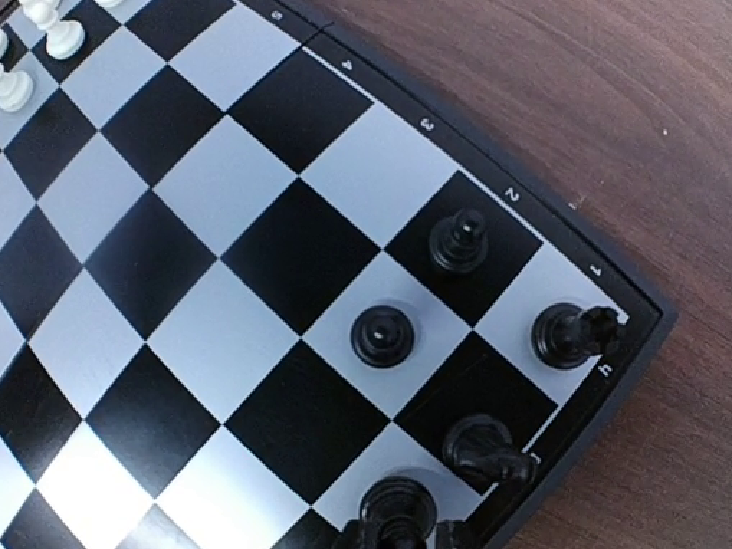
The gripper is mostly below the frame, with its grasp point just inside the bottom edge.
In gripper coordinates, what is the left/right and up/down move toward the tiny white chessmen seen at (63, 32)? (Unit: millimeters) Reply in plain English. To center the tiny white chessmen seen at (63, 32) on the tool axis, the gripper moves 122 mm left and 118 mm up.
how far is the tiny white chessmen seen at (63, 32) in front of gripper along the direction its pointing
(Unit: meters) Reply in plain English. Moving straight along its axis, the tool tip reaches the level of the tiny white chessmen seen at (63, 32) after 0.093 m.
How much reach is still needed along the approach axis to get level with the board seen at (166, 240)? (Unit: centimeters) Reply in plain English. For the fingertips to be even with the board seen at (166, 240), the arm must advance 5.9 cm.
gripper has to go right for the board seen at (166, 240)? No.
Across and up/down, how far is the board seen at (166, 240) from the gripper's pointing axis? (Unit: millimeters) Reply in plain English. The sideways and vertical offset from the gripper's axis to the board seen at (166, 240) is 67 mm left and 47 mm up.
